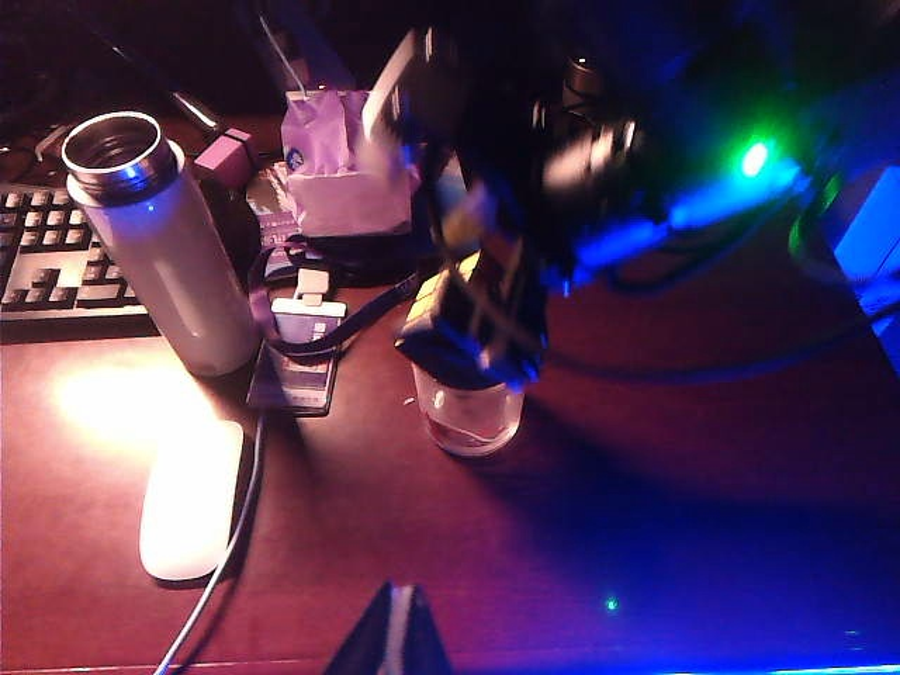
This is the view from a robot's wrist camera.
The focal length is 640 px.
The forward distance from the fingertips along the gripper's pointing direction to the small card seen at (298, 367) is 14.4 in.
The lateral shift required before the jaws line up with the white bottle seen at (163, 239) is 6.9 in left.
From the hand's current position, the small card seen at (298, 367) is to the left.
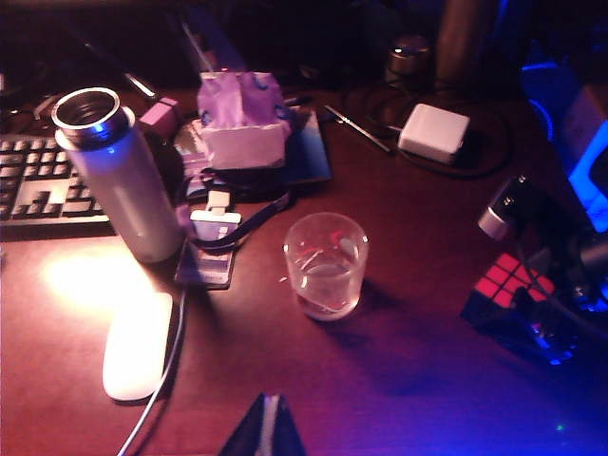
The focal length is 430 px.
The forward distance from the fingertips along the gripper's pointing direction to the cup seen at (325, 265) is 13.2 in.
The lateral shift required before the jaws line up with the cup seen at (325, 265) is 0.8 in right.
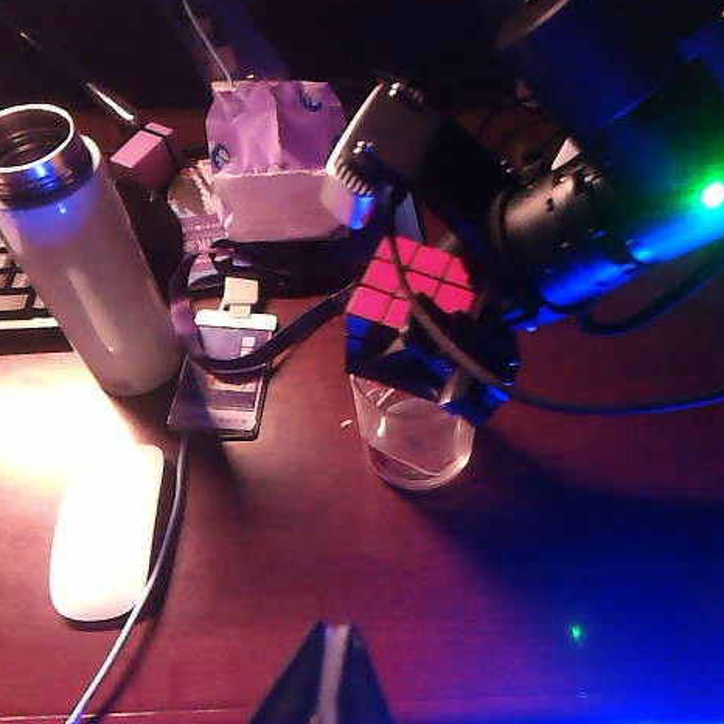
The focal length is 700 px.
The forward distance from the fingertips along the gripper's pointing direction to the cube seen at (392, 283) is 10.3 in.
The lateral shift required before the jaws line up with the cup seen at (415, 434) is 0.5 in right.
